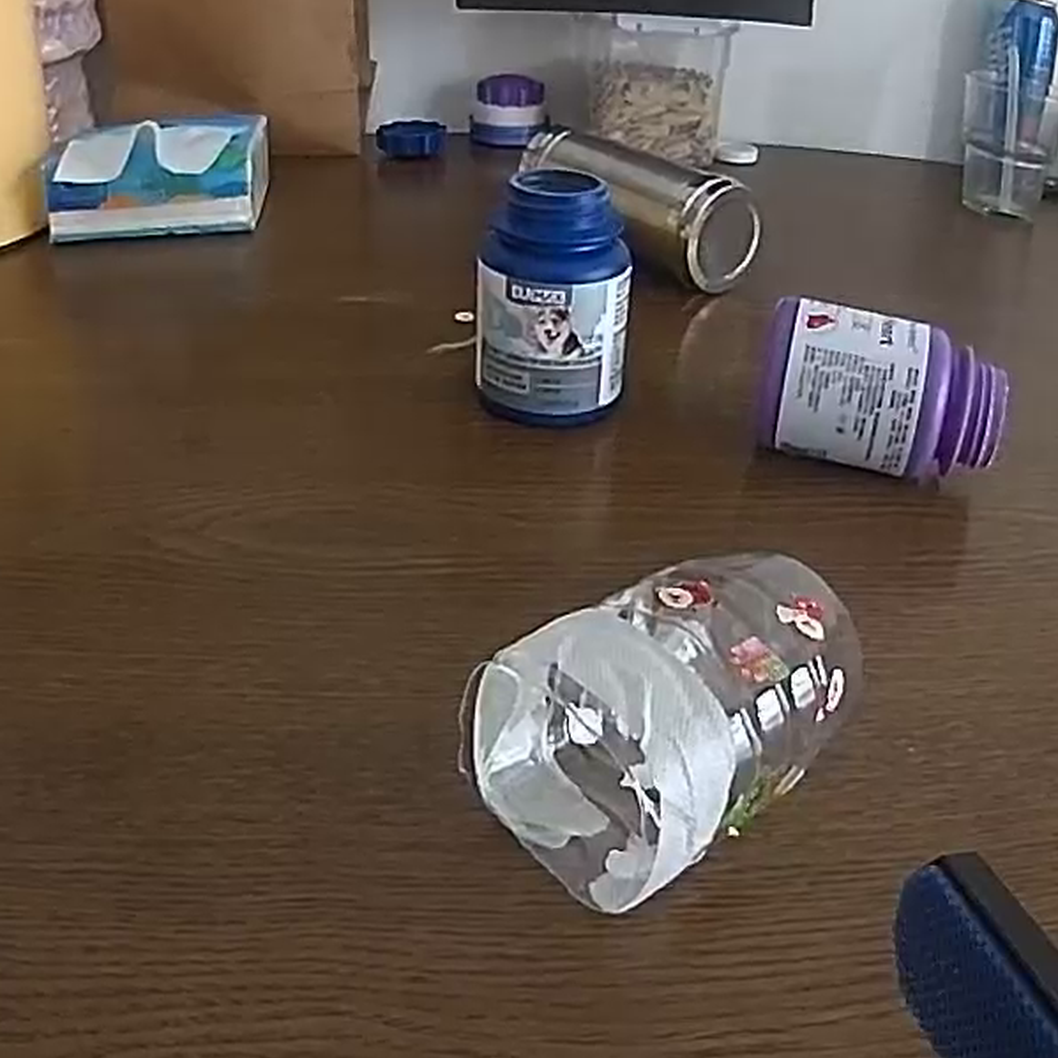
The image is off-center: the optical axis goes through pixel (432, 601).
Operator: With the camera at the origin and axes x right, y down, z forward, what are the coordinates of the steel tumbler in millimeters?
Robot: (120, -181, 557)
